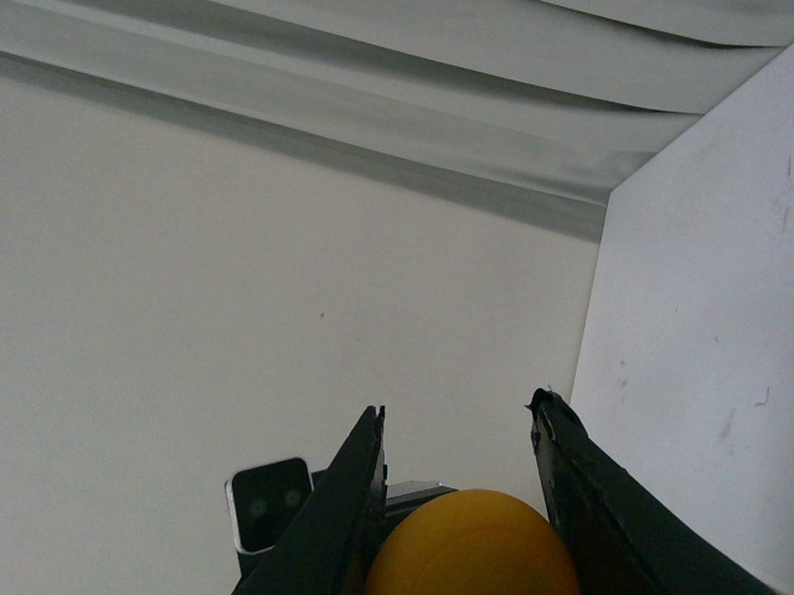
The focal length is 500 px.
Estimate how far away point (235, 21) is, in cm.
56.5
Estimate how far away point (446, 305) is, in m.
0.801
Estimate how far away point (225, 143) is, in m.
0.822
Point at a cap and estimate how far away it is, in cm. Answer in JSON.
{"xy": [472, 546], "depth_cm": 7.2}
